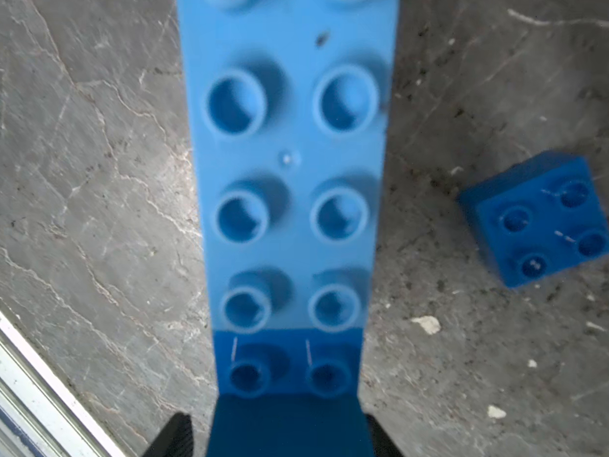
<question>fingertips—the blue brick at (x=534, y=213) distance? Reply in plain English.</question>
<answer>That's about 4.0 in.</answer>
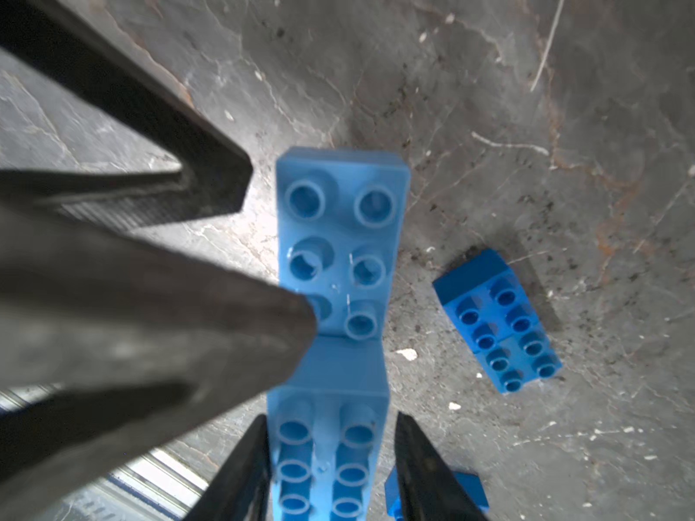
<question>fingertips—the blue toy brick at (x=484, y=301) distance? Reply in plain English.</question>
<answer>That's about 3.1 in.</answer>
